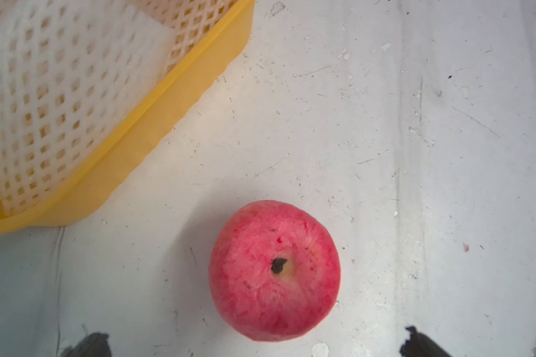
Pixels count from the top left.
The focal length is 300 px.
Question: Please work out how wide the apple at <275, 273> is. Round it. Tell me briefly.
Answer: Best guess: 7 centimetres.

